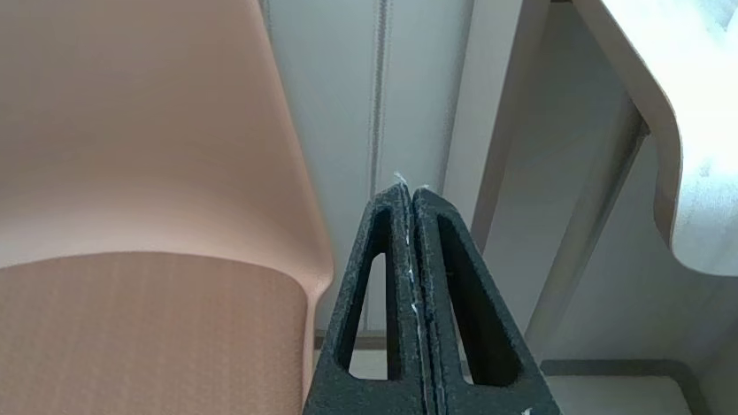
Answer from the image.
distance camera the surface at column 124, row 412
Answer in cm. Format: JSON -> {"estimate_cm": 43.2}
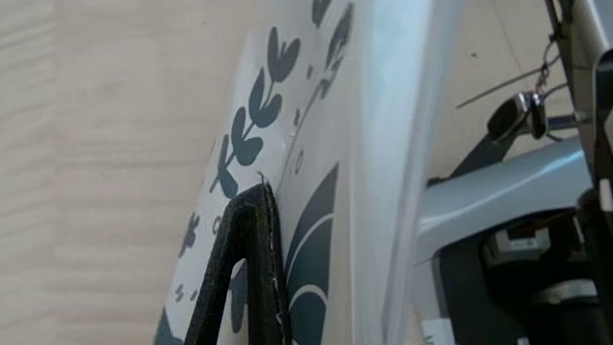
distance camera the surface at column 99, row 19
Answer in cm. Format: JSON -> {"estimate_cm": 28.3}
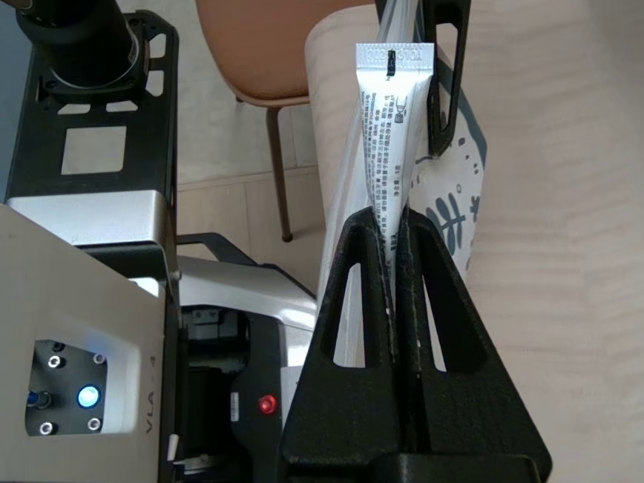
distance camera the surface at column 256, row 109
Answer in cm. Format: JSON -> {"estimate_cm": 125.4}
